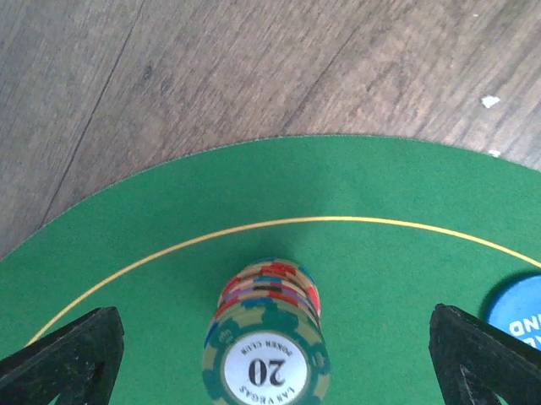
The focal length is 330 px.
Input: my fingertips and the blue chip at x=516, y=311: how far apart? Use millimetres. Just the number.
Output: 119
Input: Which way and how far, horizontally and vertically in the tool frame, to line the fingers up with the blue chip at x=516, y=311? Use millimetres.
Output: 107 right, 33 down
